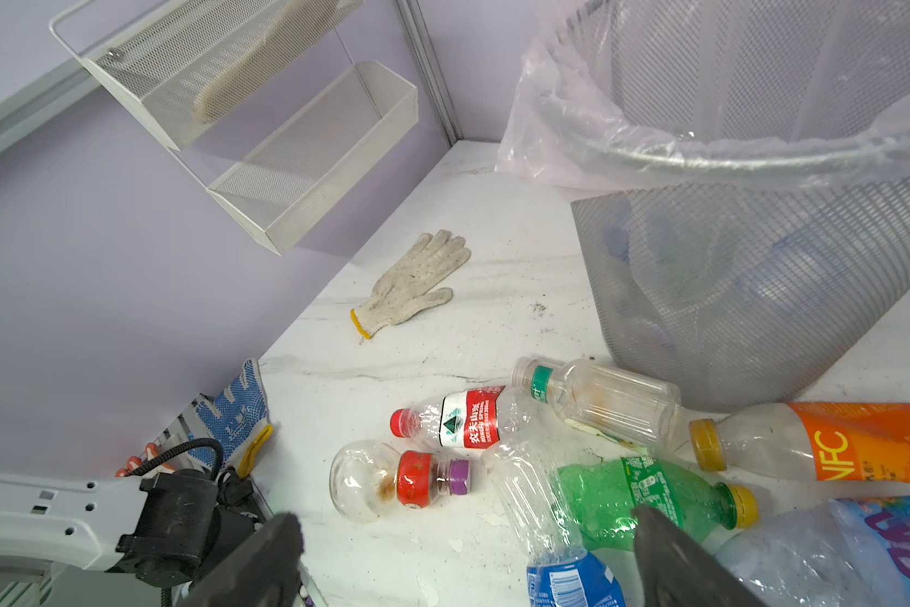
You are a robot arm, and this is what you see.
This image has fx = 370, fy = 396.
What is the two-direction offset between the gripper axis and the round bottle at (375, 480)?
Aligning the claw with the round bottle at (375, 480) in the tool frame takes 84 mm to the left and 218 mm down.
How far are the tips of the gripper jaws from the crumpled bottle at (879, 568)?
Around 306 mm to the crumpled bottle at (879, 568).
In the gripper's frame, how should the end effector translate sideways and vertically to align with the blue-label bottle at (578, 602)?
The in-plane displacement from the gripper axis to the blue-label bottle at (578, 602) amounts to 87 mm to the right and 205 mm down.
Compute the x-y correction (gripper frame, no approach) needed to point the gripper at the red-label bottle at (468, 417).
To center the red-label bottle at (468, 417) on the tool axis, the gripper moves 11 mm to the right and 171 mm down.
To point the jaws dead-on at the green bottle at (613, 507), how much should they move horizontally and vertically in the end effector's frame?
The sideways and vertical offset from the gripper's axis to the green bottle at (613, 507) is 125 mm to the right and 174 mm down.
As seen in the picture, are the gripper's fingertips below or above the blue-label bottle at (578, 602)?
In the picture, the gripper's fingertips are above the blue-label bottle at (578, 602).
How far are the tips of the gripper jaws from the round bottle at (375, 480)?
Around 309 mm to the round bottle at (375, 480).
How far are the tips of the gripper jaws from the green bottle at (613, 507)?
Around 255 mm to the green bottle at (613, 507).
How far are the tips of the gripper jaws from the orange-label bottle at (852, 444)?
Around 324 mm to the orange-label bottle at (852, 444).
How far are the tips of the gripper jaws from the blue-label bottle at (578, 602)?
Around 240 mm to the blue-label bottle at (578, 602).
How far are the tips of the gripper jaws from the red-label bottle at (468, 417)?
Around 292 mm to the red-label bottle at (468, 417).
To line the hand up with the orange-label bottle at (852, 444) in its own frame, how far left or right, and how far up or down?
Move the gripper 278 mm to the right and 104 mm down.
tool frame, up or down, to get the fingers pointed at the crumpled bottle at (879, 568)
In the end effector's frame, pointing straight at the crumpled bottle at (879, 568) requires the gripper to move down.
